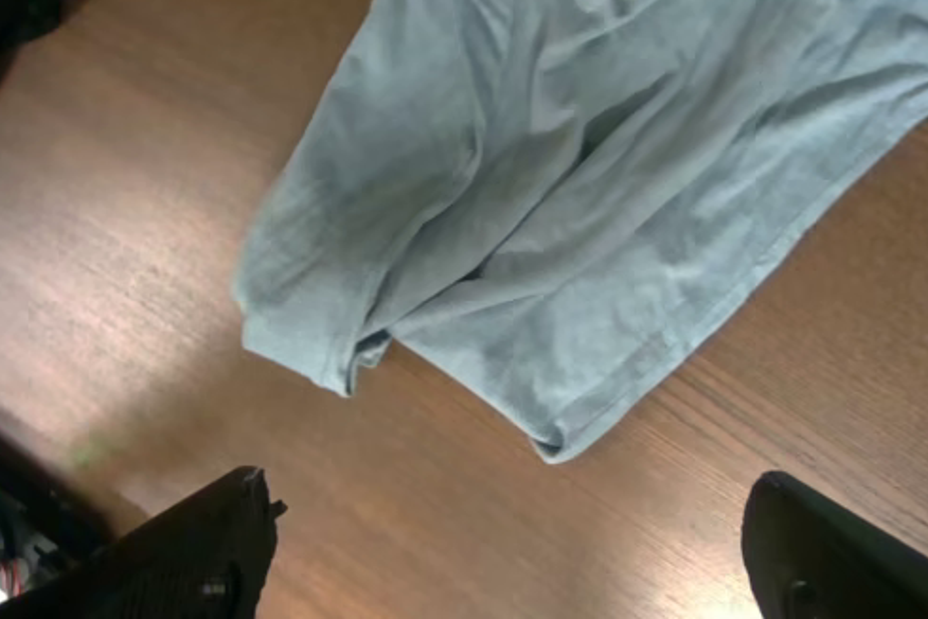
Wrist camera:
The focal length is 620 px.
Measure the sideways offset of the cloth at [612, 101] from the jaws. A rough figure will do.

Approximately 5 centimetres right.

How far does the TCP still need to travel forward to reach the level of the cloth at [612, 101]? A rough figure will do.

That'd be 26 centimetres.

